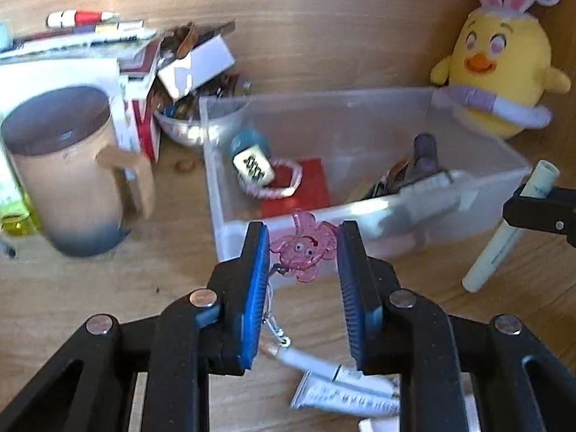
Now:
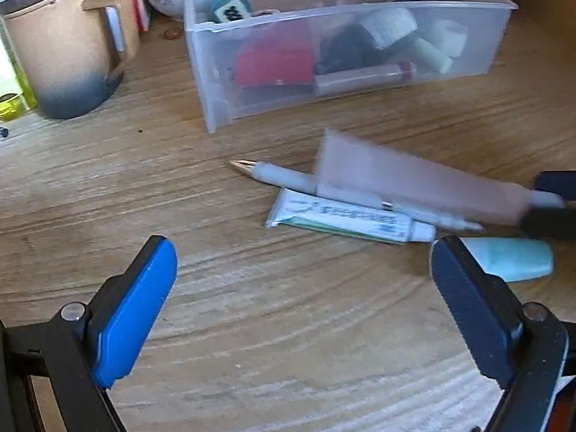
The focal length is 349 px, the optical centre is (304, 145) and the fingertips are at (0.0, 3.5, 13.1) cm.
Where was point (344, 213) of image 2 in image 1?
[362, 402]
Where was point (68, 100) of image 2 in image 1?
[80, 245]
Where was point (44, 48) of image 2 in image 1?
[56, 195]
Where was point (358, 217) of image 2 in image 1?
[374, 406]
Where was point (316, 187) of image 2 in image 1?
[337, 373]
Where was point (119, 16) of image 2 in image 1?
[137, 179]
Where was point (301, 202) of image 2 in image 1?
[322, 390]
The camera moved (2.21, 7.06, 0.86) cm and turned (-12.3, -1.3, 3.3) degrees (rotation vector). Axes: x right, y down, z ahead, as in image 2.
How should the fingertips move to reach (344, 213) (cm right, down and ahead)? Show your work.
Same point in image 1: (362, 402)
Lens distortion: too large to triangulate
Depth by eye ≈ 17.0 cm
Right of the camera = (x − centre x) × depth ÷ focal length = (344 − 304) × 17.0 ÷ 349 = 1.9 cm
Down from the camera = (y − centre y) × depth ÷ focal length = (213 − 145) × 17.0 ÷ 349 = 3.3 cm
From the fingertips = (right, down, depth) − fingertips = (1.9, 3.3, 17.0) − (0.0, 3.5, 13.1) = (1.9, -0.2, 3.9) cm
Would closing now pinch that exact spot? no
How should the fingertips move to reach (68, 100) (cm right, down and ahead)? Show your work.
Same point in image 1: (80, 245)
Lens distortion: too large to triangulate
Depth by eye ≈ 22.4 cm
Right of the camera ≈ -18.4 cm
Down from the camera ≈ -3.5 cm
From the fingertips = (right, down, depth) − fingertips = (-18.4, -3.5, 22.4) − (0.0, 3.5, 13.1) = (-18.4, -7.0, 9.3) cm
Would closing now pinch that exact spot? no
